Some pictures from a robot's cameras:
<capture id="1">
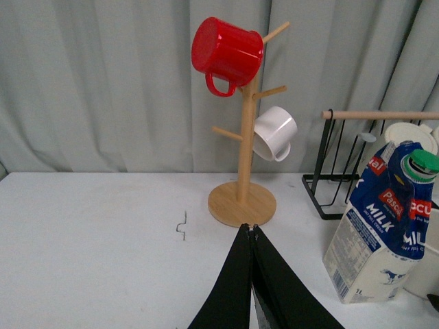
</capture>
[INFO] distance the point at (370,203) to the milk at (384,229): 36 mm.
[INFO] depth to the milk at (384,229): 294 mm.
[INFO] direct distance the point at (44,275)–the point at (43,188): 229 mm.
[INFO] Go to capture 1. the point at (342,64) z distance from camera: 468 mm.
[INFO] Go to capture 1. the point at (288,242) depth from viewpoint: 433 mm.
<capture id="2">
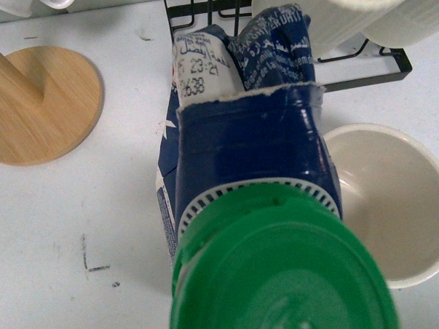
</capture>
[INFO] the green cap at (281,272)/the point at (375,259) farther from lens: The point at (375,259).
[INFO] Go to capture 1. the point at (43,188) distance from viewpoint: 541 mm.
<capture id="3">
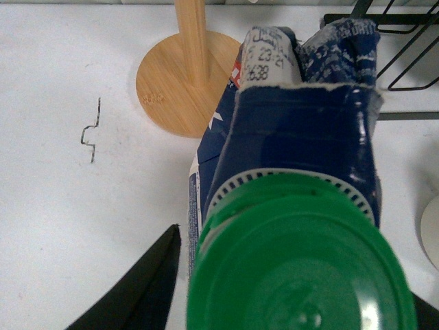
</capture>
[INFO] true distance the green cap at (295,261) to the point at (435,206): 250 mm.
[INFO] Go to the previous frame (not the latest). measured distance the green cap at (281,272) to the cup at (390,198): 188 mm.
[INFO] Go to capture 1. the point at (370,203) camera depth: 318 mm.
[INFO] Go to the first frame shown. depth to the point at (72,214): 478 mm.
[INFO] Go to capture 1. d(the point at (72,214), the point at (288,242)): 371 mm.
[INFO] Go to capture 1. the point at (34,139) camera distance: 532 mm.
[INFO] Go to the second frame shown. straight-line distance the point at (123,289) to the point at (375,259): 184 mm.
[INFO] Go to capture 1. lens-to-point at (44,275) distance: 371 mm.
